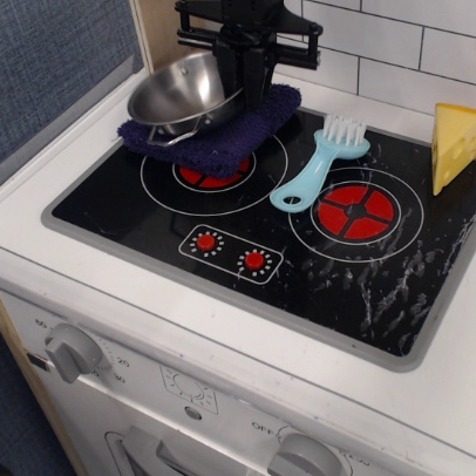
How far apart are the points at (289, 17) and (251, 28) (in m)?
0.028
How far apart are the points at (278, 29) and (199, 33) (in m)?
0.061
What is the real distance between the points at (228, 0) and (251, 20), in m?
0.019
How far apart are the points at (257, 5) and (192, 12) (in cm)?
4.9
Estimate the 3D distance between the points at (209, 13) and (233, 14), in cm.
2.0
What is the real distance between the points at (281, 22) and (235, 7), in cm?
3.2
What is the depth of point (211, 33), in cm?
48.7
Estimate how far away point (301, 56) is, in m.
0.471
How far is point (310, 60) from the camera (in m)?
0.471
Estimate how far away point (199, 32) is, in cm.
48.8
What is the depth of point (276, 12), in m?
0.474
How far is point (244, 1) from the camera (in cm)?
45.1
